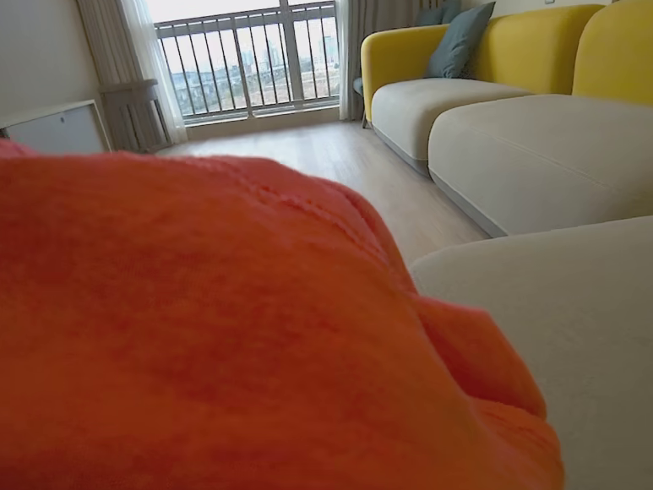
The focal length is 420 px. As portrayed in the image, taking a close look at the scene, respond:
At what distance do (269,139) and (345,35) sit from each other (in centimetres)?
113.8

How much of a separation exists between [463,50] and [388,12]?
1378mm

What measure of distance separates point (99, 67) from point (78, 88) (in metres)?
0.417

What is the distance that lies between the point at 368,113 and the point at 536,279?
2677 mm

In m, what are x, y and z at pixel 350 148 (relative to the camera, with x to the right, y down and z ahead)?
(0.154, -0.627, 2.668)

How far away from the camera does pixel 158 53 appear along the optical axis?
3.471 metres

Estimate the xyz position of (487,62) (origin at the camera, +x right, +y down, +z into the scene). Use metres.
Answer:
(0.886, -0.998, 2.212)

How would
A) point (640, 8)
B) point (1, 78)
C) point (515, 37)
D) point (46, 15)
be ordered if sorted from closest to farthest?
point (640, 8) < point (515, 37) < point (1, 78) < point (46, 15)

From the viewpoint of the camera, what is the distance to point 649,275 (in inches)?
16.49

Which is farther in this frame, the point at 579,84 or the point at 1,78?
the point at 1,78

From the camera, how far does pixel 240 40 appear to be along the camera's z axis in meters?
3.699

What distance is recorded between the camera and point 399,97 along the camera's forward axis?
2167 mm

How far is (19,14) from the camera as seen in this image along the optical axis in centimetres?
246.6

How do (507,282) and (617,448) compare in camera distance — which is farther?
(507,282)

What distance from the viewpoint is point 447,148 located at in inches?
58.81

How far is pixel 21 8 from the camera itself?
2.492 m

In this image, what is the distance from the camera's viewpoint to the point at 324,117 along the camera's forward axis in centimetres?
374.6
